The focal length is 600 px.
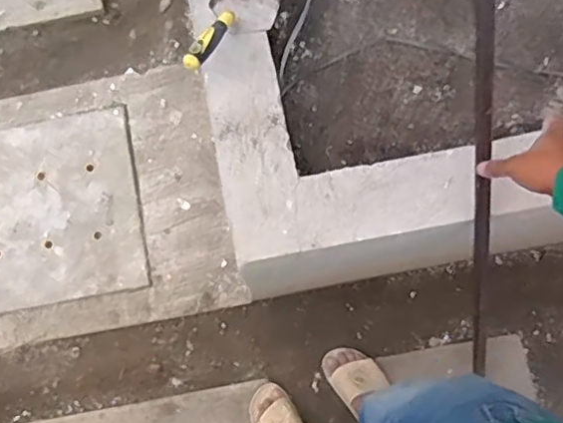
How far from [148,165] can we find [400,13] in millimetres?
735

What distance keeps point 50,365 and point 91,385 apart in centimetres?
11.7

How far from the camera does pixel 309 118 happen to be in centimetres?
108.1

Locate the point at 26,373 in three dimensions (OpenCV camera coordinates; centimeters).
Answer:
(-64.4, 40.8, 144.2)

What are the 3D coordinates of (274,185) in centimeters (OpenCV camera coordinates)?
(-1.3, -4.1, 95.0)

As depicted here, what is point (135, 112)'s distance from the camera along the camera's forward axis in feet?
5.16

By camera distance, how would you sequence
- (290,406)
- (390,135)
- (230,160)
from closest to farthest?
(230,160) < (390,135) < (290,406)

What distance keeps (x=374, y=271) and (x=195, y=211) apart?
47.4 cm

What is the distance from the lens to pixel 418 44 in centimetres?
111.1

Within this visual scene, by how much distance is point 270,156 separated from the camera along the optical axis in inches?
37.55

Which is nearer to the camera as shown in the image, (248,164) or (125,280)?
(248,164)

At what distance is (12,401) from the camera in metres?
1.43

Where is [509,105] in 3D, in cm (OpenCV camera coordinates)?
(39.3, -18.3, 108.7)

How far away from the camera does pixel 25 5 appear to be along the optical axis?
1.63 metres

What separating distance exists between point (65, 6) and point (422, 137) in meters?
1.11

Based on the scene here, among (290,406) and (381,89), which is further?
(290,406)

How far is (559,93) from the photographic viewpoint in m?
1.09

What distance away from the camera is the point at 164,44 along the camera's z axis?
1.65 metres

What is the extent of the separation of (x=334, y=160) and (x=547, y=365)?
82.5 cm

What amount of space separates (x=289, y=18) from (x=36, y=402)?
1087 mm

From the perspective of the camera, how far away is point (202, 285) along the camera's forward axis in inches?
58.54

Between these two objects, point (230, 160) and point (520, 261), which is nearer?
point (230, 160)

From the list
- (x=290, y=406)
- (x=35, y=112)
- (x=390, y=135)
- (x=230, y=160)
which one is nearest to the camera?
(x=230, y=160)
